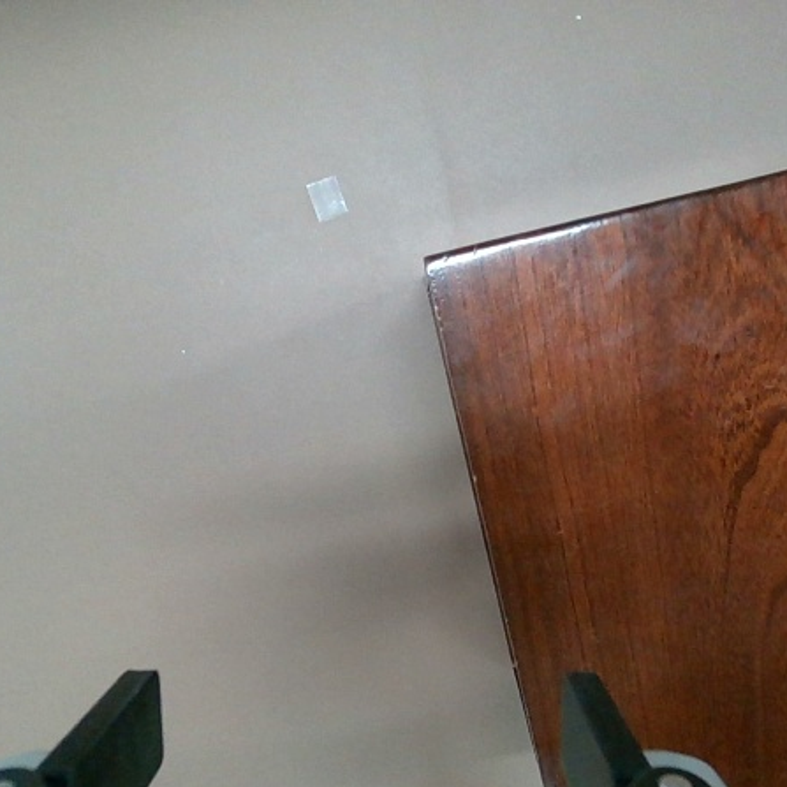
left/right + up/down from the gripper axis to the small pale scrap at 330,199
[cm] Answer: 4.8cm to the left / 20.8cm up
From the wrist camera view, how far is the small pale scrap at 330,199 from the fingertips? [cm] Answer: About 43.7cm
